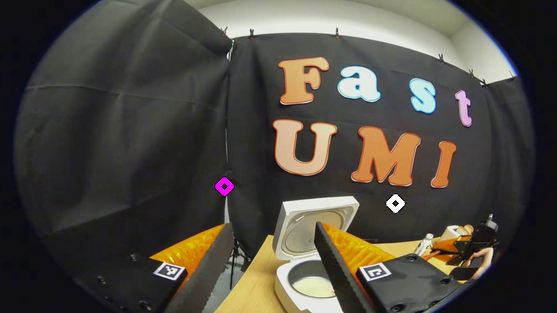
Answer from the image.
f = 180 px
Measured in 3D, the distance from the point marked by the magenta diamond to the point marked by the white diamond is 99 cm.
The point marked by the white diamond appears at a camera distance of 76 cm.
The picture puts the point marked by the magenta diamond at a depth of 100 cm.
